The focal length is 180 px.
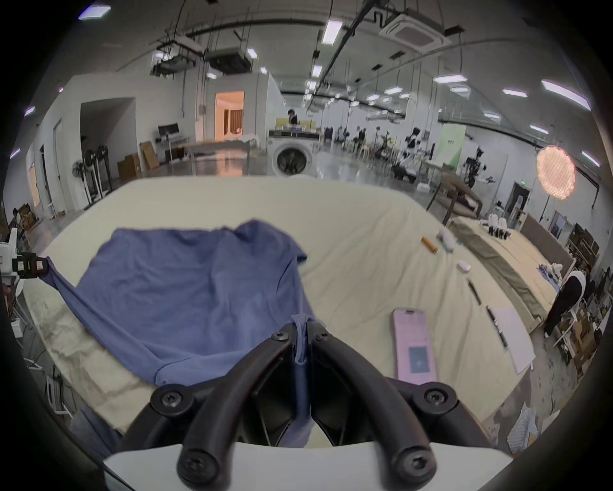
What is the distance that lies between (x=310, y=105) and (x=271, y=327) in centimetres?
839.0

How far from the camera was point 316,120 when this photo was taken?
649.4 cm

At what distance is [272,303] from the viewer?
0.309 meters

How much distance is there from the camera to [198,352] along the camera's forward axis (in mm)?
160

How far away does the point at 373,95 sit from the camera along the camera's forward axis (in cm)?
578.9

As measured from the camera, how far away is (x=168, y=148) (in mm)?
4149

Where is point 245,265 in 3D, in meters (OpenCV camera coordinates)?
(-0.131, 0.042, 0.368)

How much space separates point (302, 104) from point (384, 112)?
143.51 inches

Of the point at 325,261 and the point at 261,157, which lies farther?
the point at 261,157

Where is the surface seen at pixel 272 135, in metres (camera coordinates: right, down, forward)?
(-0.389, -1.242, 1.785)

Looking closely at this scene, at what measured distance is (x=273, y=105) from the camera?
19.251 feet

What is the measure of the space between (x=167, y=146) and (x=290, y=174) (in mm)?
5239

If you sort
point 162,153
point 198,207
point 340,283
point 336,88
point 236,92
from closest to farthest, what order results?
point 340,283
point 198,207
point 162,153
point 236,92
point 336,88

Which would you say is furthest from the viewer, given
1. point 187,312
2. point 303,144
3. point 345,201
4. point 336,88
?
point 336,88

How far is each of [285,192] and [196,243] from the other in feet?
1.590

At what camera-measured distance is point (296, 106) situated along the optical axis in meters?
6.116

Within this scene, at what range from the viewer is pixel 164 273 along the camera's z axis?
0.326 meters

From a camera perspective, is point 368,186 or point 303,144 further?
point 303,144

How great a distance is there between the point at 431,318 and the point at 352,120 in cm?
856.2

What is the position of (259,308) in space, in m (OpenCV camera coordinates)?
(-0.082, 0.109, 0.296)

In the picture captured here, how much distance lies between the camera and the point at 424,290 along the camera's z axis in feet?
1.213

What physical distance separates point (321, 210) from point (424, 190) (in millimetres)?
4262

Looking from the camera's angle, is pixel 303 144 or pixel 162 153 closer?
pixel 303 144
